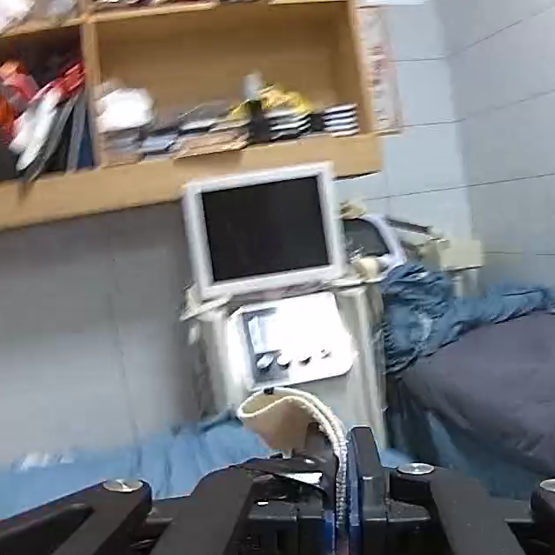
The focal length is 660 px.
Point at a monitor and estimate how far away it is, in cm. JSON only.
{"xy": [262, 231], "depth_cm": 152.8}
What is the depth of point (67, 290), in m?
1.653
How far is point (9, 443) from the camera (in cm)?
161.0
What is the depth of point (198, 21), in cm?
152.8
